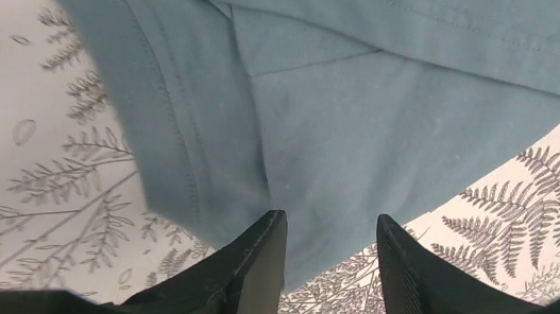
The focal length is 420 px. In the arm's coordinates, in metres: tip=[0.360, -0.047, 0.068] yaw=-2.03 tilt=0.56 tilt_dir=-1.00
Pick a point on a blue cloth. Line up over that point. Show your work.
Blue cloth: pixel (334, 69)
Where the gripper would land: (299, 175)
Error right in the image ~ 0.017 m
Error up in the image ~ 0.045 m
Image right, in the arm's axes = (cos(yaw), sin(yaw)) = (cos(-2.03), sin(-2.03)) = (-0.443, -0.896)
Image up, in the arm's axes = (-sin(yaw), cos(yaw)) = (0.896, -0.443)
Move = error right * image right + error up * image up = 0.017 * (-0.443, -0.896) + 0.045 * (0.896, -0.443) = (0.033, -0.035) m
Target = tip + move = (0.360, -0.047) + (0.033, -0.035) = (0.393, -0.082) m
Distance to move = sqrt(0.033**2 + (-0.035)**2) = 0.048 m
Lined up to begin with (within 0.02 m)? 0.048 >= 0.02, so no
